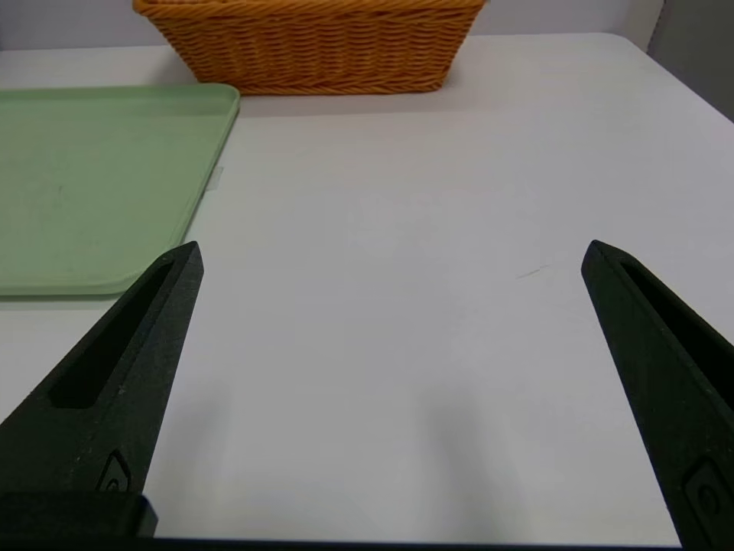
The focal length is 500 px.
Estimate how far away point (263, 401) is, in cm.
21.2
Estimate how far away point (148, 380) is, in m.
0.09
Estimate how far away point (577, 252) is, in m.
0.28
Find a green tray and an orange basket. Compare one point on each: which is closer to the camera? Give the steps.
Green tray: pixel (29, 188), depth ≈ 33.9 cm
Orange basket: pixel (271, 47), depth ≈ 41.2 cm
Compare the depths: 33.9 < 41.2
Closer to the camera: green tray
